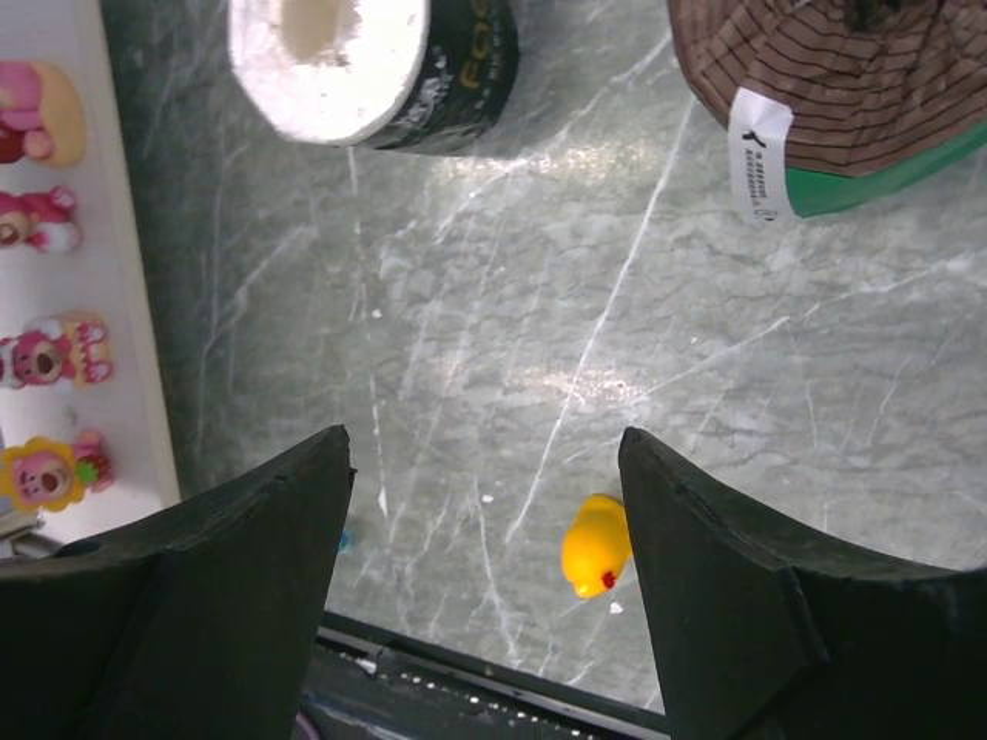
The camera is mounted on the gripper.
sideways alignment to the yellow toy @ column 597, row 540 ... right 5.5 cm
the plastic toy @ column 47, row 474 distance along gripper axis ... 13.2 cm
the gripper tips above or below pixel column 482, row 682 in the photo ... above
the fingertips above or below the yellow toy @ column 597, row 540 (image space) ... above
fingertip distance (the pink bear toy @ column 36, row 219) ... 39.2 cm
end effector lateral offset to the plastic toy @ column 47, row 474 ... left 32.3 cm
